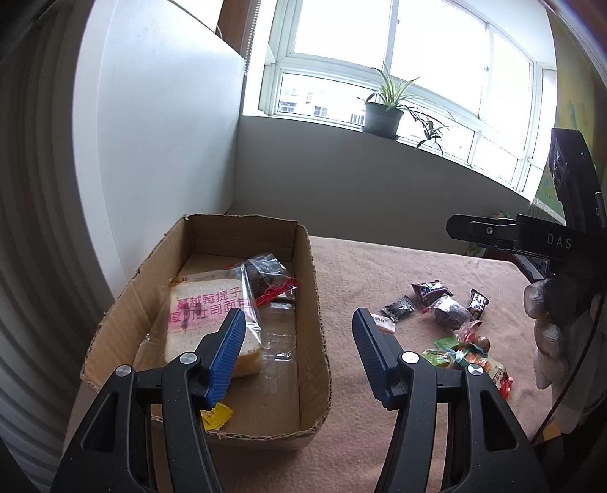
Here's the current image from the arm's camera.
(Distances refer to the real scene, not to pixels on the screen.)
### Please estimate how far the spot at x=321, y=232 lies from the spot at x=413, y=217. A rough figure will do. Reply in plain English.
Looks like 39 cm.

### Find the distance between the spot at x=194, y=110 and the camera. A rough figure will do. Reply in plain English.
I'd say 35 cm.

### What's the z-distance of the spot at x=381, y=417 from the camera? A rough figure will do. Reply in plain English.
Approximately 16 cm.

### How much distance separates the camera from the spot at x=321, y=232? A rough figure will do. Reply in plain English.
About 90 cm from the camera.

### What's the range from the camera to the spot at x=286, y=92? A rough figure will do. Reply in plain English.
The depth is 124 cm.

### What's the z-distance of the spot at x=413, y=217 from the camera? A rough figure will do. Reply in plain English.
Looks like 87 cm.

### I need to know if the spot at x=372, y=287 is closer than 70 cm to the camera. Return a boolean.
True

